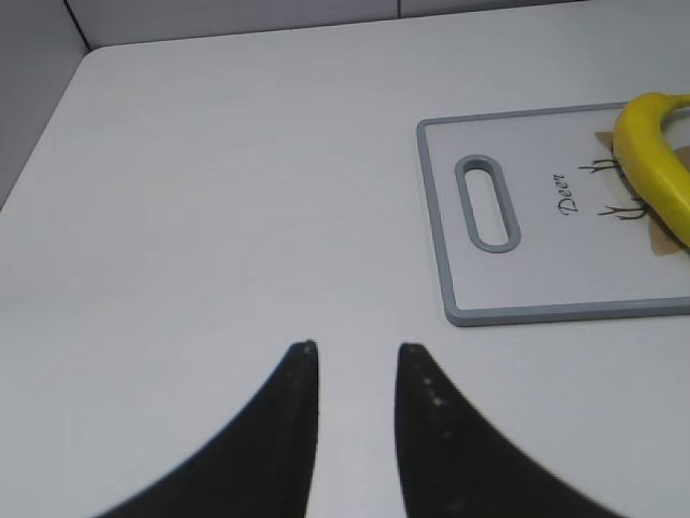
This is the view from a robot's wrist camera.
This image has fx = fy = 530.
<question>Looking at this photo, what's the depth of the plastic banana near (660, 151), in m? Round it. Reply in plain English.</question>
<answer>The depth is 0.41 meters.</answer>
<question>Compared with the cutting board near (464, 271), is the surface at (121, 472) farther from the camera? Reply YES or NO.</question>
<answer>NO</answer>
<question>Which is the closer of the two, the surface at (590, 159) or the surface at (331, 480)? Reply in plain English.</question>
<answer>The nearer one is the surface at (331, 480).</answer>
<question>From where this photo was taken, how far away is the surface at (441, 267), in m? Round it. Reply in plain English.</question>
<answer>0.40 meters or so.</answer>
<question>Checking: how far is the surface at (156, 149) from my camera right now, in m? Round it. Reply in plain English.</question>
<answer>It's 0.52 meters away.</answer>
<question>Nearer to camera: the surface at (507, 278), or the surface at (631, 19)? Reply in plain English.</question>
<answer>The surface at (507, 278) is nearer the lens.</answer>
